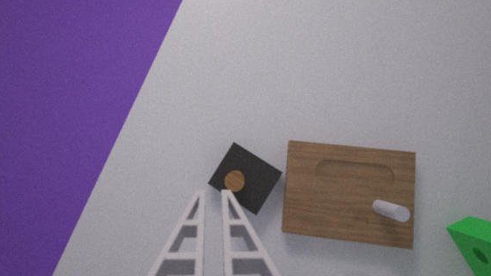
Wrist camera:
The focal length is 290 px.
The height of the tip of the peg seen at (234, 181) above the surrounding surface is 1.8 inches.
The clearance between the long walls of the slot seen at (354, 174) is 1.5 inches.
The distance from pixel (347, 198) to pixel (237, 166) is 7.0 inches.
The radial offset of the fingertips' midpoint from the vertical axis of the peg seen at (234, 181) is 0.5 inches.
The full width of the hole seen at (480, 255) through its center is 0.9 inches.
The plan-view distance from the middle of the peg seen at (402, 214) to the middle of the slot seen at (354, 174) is 2.3 inches.
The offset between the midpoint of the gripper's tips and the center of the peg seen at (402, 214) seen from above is 8.8 inches.
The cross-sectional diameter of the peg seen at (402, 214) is 0.8 inches.
